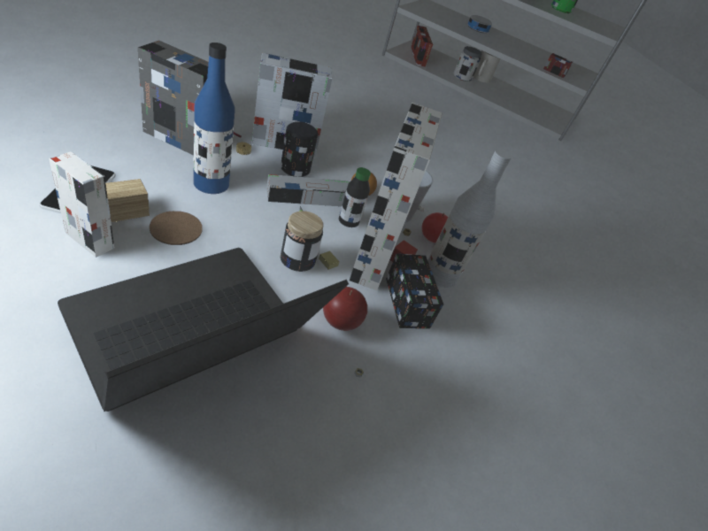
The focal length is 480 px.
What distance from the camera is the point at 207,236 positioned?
3.089ft

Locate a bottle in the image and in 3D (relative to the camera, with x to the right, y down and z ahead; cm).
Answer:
(213, 127), at (-27.0, -26.5, 92.8)

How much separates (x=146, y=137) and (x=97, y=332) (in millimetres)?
574

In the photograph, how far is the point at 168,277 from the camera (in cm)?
83.2

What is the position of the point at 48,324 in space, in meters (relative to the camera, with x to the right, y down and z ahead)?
(-0.462, 0.089, 0.728)

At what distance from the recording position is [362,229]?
107.4 centimetres

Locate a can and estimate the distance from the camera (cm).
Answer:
(298,149), 109.9 cm

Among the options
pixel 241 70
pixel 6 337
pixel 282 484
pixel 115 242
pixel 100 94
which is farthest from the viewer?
pixel 241 70

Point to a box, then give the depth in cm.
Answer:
(305, 190), 106.1 cm

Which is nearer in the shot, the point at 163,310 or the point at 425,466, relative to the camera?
the point at 425,466

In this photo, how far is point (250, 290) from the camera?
854 mm

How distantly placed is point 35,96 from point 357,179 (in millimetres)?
799

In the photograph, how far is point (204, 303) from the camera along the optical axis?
81.0 cm

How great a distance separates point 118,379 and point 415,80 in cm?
157.2

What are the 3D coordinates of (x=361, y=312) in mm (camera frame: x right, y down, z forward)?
(13, 81, 820)

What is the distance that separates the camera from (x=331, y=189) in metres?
1.083

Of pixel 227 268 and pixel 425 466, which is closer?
pixel 425 466

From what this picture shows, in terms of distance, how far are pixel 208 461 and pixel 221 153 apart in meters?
0.595

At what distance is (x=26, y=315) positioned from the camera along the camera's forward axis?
730 millimetres

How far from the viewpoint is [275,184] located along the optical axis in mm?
1047
